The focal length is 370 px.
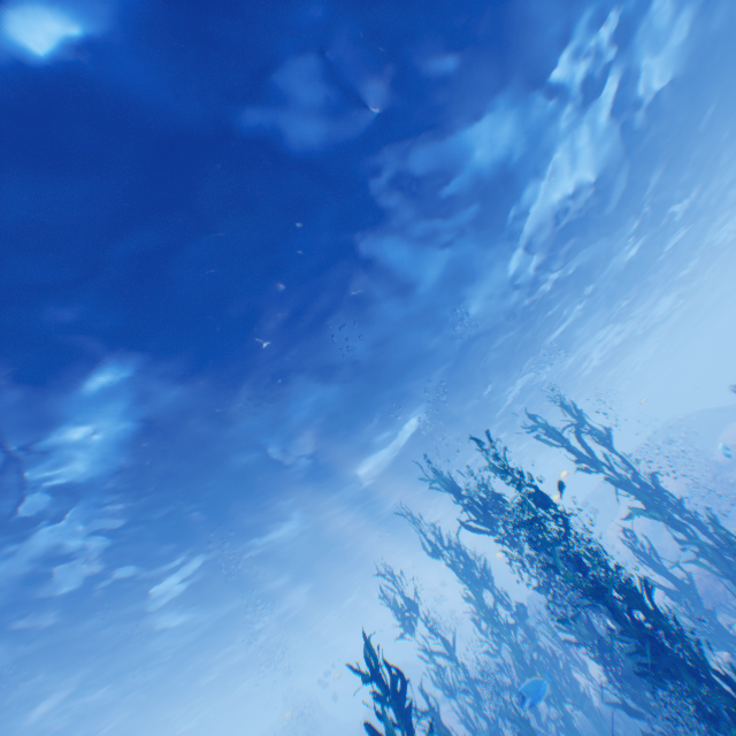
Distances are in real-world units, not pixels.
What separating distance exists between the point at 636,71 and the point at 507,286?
7051 millimetres

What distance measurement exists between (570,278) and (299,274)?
1430cm

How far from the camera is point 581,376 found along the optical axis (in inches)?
1219

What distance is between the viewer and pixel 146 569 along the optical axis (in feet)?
43.4

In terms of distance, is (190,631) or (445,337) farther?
(190,631)

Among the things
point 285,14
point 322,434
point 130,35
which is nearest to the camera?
point 130,35

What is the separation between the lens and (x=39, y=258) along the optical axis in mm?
5852

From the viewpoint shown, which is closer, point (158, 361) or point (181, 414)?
point (158, 361)

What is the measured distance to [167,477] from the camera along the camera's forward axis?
1075 centimetres

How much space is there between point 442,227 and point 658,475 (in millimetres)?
27209

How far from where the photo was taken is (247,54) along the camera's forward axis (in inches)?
223

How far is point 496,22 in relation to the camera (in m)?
7.51

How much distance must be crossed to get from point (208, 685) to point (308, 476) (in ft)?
83.3

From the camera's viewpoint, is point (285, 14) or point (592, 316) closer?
point (285, 14)

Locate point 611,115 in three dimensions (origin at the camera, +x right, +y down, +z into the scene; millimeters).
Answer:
(7534, -7819, 11398)

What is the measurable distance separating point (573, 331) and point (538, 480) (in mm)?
45735

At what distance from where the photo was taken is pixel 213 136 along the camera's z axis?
6.09 meters

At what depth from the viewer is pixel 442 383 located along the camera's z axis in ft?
55.5

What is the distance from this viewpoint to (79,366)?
7.29 meters

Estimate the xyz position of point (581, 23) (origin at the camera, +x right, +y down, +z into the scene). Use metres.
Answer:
(5.02, -8.10, 8.66)

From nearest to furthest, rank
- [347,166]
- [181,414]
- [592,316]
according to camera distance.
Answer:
[347,166] < [181,414] < [592,316]

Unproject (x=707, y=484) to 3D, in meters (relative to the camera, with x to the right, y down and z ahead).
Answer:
(19.19, 6.59, 20.78)

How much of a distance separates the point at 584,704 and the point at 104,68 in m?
17.9
